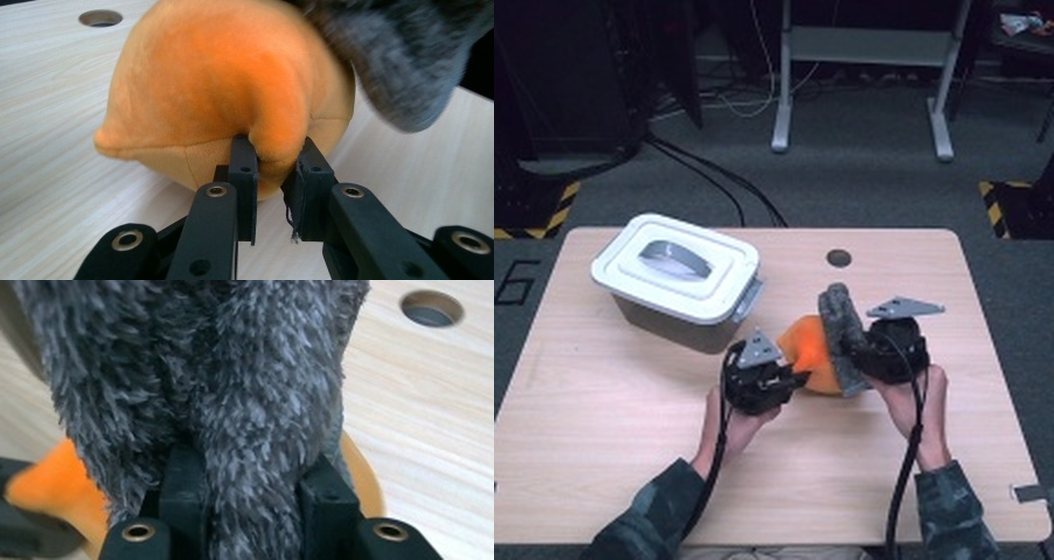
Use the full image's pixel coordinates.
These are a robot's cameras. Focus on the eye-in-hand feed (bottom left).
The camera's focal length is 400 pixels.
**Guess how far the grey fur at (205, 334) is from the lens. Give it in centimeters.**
8.5 cm

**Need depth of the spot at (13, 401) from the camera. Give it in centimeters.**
28.9 cm

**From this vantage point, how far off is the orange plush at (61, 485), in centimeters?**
13.4 cm

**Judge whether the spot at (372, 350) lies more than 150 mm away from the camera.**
Yes

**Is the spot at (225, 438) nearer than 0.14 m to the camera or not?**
Yes

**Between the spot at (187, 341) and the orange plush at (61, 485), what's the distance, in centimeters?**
8.4 cm

